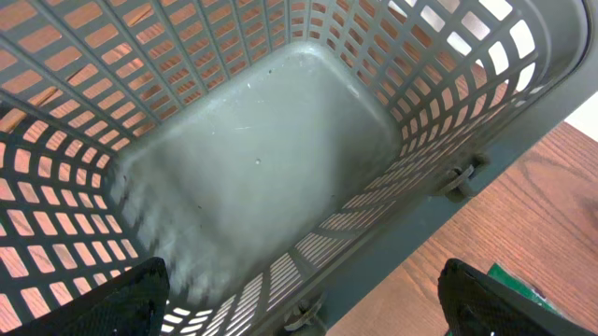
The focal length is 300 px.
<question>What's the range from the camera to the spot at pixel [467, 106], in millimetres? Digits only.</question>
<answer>289</answer>
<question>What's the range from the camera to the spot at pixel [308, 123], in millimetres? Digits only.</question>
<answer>417</answer>
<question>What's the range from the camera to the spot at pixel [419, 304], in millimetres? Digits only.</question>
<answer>394</answer>
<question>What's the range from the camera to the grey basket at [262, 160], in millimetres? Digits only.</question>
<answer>402</answer>
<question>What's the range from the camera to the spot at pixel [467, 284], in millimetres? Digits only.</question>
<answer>78</answer>
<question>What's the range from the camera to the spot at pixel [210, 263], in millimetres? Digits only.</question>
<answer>368</answer>
